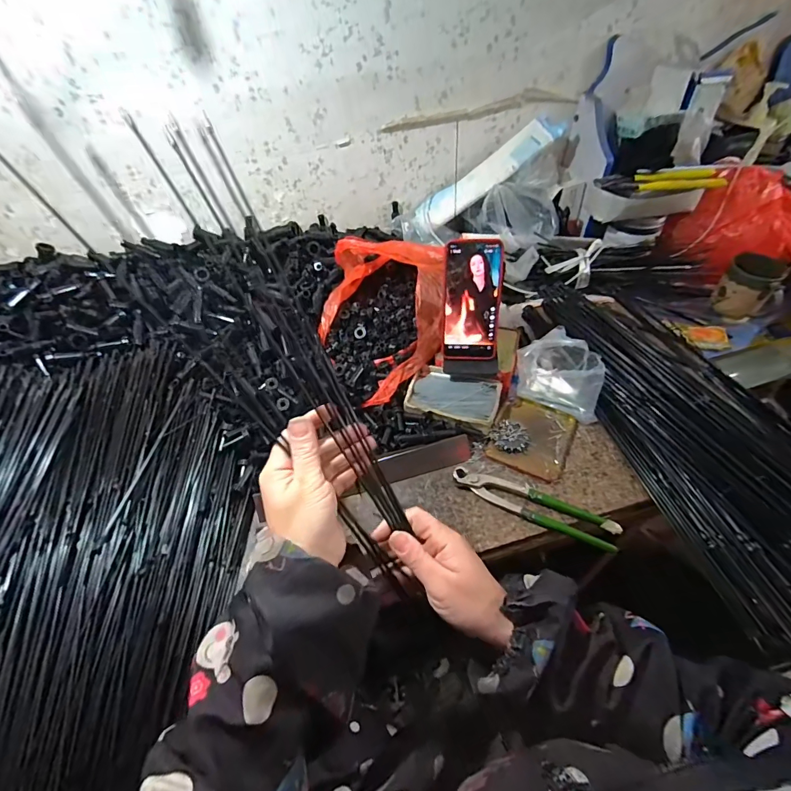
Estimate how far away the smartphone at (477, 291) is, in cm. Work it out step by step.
Edge pixels: (475, 237), (472, 360)
Real span parallel to the image plane ~ 17.1 cm
Span in the image = sqrt((475 - 472)**2 + (360 - 237)**2) = 123 px
Focal length ~ 410 px
Depth = focal length * real span / span in the image = 410 * 17.1 / 123 = 57.0 cm
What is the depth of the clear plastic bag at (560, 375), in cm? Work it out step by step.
Edge pixels: (560, 327), (560, 411)
Real span parallel to the image plane ~ 12.3 cm
Span in the image = 411 - 327 = 84 px
Depth = focal length * real span / span in the image = 410 * 12.3 / 84 = 60.0 cm
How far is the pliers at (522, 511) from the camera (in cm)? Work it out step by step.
Edge pixels: (453, 478), (615, 546)
Real span parallel to the image plane ~ 21.6 cm
Span in the image = sqrt((615 - 453)**2 + (546 - 478)**2) = 176 px
Depth = focal length * real span / span in the image = 410 * 21.6 / 176 = 50.3 cm
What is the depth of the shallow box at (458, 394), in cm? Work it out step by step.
Edge pixels: (407, 388), (499, 407)
Real span parallel to the image plane ~ 13.6 cm
Span in the image = sqrt((499 - 407)**2 + (407 - 388)**2) = 94 px
Depth = focal length * real span / span in the image = 410 * 13.6 / 94 = 59.3 cm
